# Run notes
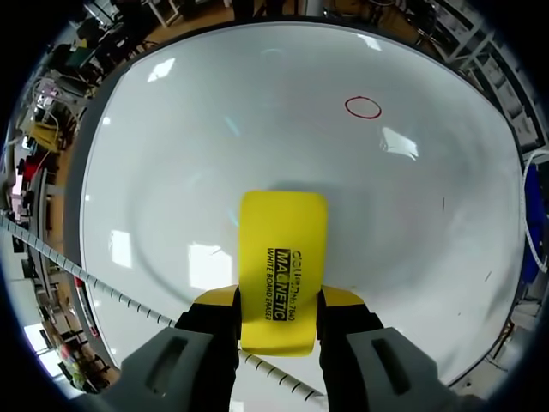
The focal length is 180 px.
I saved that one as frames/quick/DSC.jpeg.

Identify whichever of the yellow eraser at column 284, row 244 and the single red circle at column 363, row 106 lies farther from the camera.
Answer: The single red circle.
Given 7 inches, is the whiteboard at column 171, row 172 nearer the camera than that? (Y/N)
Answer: Y.
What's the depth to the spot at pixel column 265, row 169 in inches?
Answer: 5.1 inches.
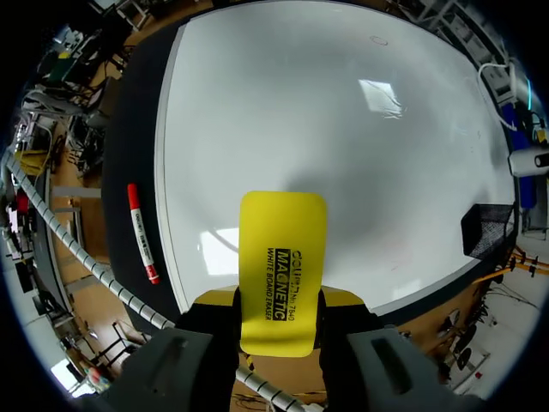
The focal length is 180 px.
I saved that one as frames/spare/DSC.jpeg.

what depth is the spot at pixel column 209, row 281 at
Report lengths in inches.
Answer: 7.6 inches.
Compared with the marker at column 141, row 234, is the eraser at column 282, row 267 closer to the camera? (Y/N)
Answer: Y.
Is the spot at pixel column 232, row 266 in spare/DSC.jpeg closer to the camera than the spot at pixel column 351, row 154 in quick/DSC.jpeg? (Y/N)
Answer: N.
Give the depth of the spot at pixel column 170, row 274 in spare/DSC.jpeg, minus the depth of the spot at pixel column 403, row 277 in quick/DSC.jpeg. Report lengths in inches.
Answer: 3.1 inches.
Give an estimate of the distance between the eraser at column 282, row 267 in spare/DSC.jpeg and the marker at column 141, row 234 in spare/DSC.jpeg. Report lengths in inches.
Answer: 8.4 inches.
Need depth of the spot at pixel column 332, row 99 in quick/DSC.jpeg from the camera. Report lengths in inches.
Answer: 5.1 inches.
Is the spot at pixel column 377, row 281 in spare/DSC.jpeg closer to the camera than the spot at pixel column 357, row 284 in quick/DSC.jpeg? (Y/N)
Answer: N.
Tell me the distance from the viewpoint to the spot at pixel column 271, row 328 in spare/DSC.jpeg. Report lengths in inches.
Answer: 3.4 inches.
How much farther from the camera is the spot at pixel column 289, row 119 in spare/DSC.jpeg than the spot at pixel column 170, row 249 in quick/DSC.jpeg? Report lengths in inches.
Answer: 2.1 inches.
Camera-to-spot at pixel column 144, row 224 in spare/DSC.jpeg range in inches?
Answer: 7.8 inches.
